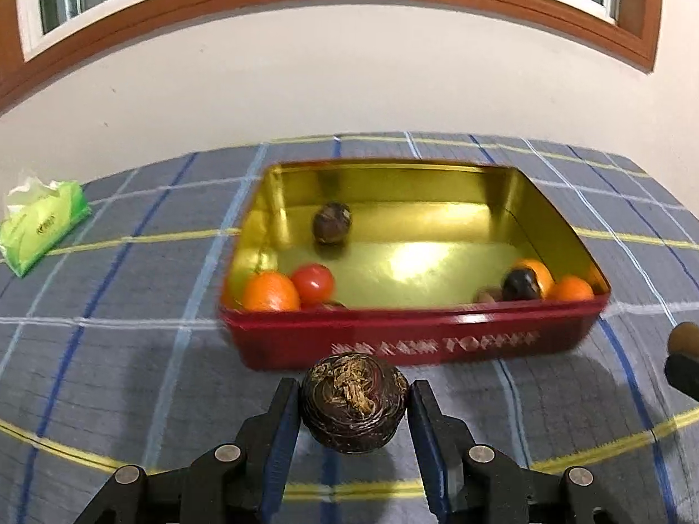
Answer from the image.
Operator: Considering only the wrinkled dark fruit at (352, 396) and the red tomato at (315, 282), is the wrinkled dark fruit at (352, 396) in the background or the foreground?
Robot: The foreground
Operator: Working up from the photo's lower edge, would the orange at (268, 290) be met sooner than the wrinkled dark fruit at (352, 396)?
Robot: No
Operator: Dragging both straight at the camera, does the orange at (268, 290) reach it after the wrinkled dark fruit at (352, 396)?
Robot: Yes
